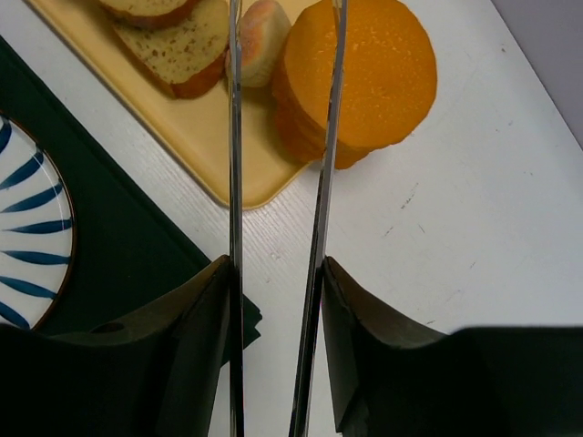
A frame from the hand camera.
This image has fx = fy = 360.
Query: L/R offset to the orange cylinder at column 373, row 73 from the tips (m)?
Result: Maybe 0.062 m to the right.
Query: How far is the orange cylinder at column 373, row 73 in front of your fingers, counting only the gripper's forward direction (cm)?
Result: It's 15.6 cm.
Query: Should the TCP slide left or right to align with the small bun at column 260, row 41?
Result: Going by the photo, left.
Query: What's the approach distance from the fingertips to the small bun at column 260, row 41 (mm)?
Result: Approximately 182 mm.
